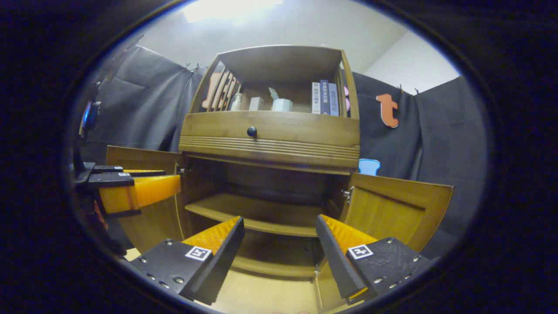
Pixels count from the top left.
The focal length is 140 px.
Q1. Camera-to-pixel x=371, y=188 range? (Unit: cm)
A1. 21.8

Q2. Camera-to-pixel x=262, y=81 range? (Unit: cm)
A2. 77.0

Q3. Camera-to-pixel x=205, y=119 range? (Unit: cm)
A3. 37.3

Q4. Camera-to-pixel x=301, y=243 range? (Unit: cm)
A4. 65.0

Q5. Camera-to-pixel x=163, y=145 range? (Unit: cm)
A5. 61.9

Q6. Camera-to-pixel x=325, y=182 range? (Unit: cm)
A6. 62.3

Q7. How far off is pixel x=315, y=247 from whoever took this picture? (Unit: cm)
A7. 56.7

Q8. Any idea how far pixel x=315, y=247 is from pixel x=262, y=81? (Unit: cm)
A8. 114.5

